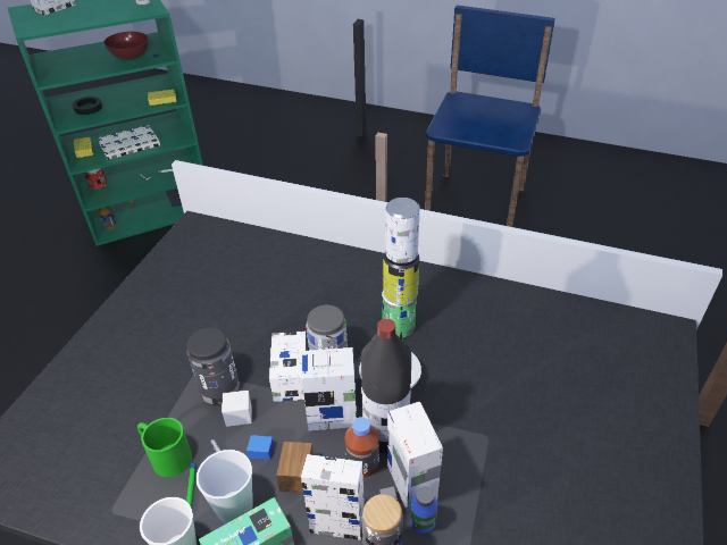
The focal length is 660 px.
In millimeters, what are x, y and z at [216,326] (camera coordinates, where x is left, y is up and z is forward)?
(330, -122, 1515)

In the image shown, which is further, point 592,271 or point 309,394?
point 592,271

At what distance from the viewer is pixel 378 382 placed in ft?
3.661

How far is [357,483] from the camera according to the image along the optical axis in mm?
1014

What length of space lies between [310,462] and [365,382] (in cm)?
17.2

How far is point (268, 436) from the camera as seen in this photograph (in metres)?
1.267

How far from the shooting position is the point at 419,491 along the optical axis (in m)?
1.103

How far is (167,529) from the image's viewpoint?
3.721 ft

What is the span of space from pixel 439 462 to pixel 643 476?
417 millimetres

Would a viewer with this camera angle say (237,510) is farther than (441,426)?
No

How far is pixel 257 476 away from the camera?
1.235 meters

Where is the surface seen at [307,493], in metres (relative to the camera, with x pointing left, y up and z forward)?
(0.089, -0.350, 1.057)

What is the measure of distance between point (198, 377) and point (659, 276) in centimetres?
101.3

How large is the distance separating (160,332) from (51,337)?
51.22 inches

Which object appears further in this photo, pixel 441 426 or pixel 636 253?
pixel 636 253

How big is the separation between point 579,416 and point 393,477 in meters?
0.402

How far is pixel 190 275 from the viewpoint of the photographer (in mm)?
1642

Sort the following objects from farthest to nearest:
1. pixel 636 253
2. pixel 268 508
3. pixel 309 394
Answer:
pixel 636 253 > pixel 309 394 > pixel 268 508

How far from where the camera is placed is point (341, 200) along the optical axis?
1.622 m

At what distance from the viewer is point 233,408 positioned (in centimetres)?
129.1

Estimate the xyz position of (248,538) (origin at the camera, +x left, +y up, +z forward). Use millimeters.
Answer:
(183, -425, 1071)

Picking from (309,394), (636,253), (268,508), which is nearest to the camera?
(268,508)

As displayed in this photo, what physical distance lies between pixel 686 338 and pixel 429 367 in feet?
1.938
